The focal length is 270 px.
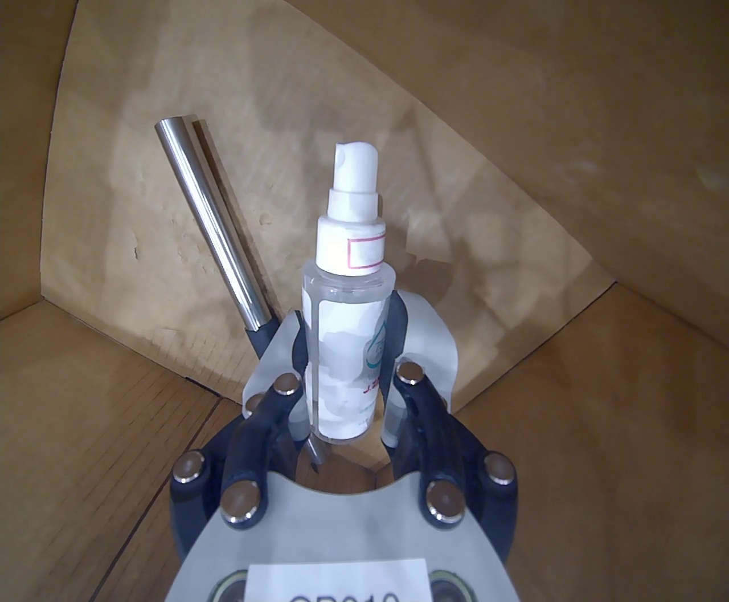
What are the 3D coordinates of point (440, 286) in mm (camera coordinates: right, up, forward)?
(47, 9, 151)

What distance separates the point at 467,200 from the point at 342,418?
0.12 meters

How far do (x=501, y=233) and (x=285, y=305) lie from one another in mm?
125

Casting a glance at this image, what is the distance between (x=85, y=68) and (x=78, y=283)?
0.409 ft

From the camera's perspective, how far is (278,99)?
11.4 cm

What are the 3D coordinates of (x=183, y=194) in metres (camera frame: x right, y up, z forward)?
(-0.089, 0.057, 0.137)

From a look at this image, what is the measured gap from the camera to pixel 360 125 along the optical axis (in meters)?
0.12

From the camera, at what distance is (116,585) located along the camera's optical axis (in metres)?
0.11

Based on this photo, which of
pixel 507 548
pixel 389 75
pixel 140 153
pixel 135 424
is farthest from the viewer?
pixel 135 424

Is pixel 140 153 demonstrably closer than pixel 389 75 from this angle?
No

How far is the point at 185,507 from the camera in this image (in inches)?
2.42

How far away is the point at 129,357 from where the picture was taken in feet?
0.62

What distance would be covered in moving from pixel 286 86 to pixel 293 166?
1.27 inches

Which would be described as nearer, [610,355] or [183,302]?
[610,355]

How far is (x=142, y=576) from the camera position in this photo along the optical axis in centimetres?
12.1

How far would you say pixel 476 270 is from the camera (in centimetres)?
14.5

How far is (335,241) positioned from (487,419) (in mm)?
151

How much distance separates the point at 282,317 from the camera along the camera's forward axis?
170mm

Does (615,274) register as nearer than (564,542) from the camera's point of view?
No

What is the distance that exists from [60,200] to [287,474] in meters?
0.19

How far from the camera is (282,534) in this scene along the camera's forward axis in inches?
2.15

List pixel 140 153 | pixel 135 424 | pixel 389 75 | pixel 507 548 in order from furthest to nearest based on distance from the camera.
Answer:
pixel 135 424
pixel 140 153
pixel 389 75
pixel 507 548

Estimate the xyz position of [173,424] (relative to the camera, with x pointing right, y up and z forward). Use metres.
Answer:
(-0.118, -0.077, 0.176)
